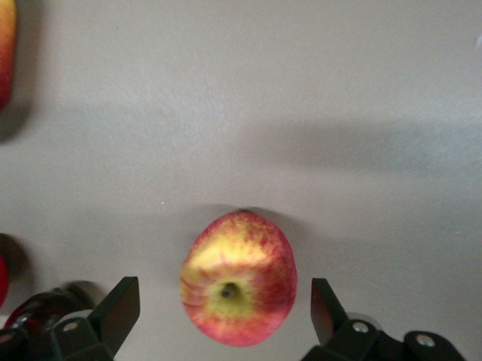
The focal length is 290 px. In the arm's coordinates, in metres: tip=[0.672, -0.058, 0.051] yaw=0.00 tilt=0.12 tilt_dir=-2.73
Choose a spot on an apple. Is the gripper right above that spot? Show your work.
Apple: at (238, 278)
Going straight down, the gripper lands at: (225, 293)
Error right in the image ~ 0.008 m
Error up in the image ~ 0.013 m
Image right, in the arm's axes = (cos(yaw), sin(yaw)) = (cos(0.00), sin(0.00)) = (1.000, 0.000)
Image up, in the arm's axes = (-sin(yaw), cos(yaw)) = (0.000, 1.000)
Move = error right * image right + error up * image up = 0.008 * (1.000, 0.000) + 0.013 * (0.000, 1.000) = (0.008, 0.013) m
Goal = tip + move = (0.672, -0.058) + (0.008, 0.013) = (0.680, -0.045) m
Length of the move = sqrt(0.008**2 + 0.013**2) = 0.015 m
Lined up (within 0.02 m)? 0.015 < 0.02, so yes
